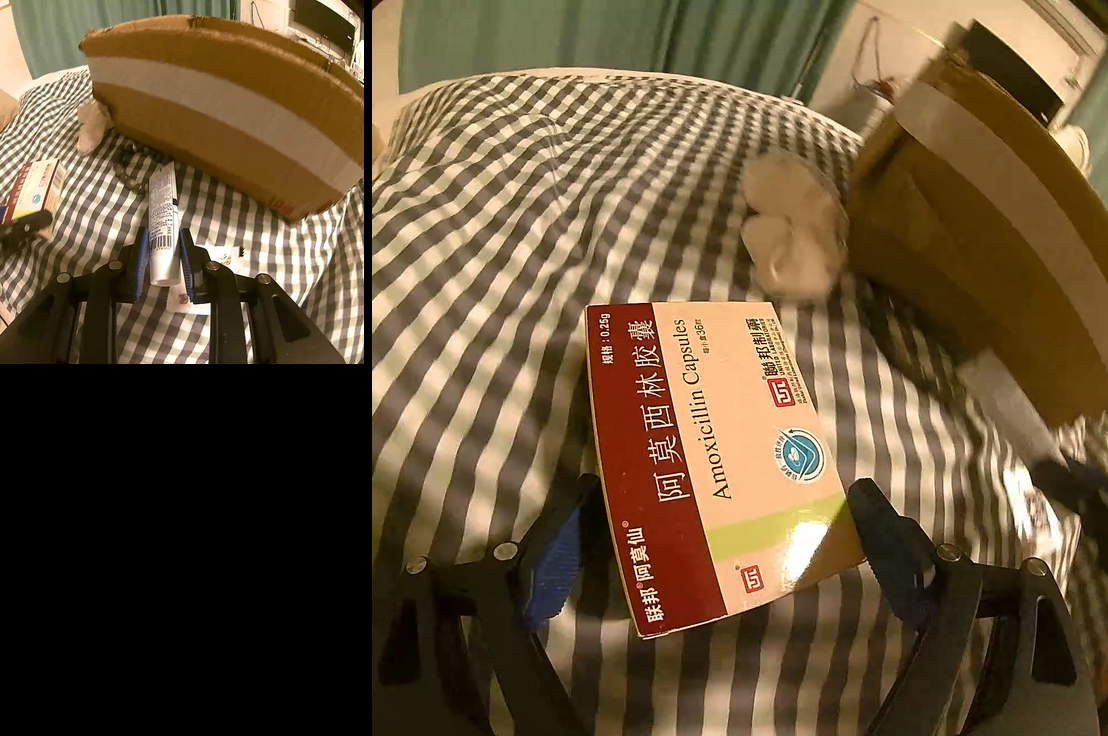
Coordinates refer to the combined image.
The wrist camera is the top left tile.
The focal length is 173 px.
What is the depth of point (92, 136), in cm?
20.9
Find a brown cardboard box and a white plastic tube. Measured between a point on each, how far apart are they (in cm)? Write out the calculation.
Brown cardboard box: pixel (219, 117), depth: about 10.5 cm
White plastic tube: pixel (164, 215), depth: about 12.5 cm
Offset in the image plane: about 7.7 cm
Depth offset = 12.5 - 10.5 = 2.0 cm
Distance = sqrt(offset in the image plane^2 + depth offset^2) = sqrt(7.7^2 + 2.0^2) = 8.0 cm
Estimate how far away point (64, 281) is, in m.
0.062
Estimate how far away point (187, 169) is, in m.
0.197
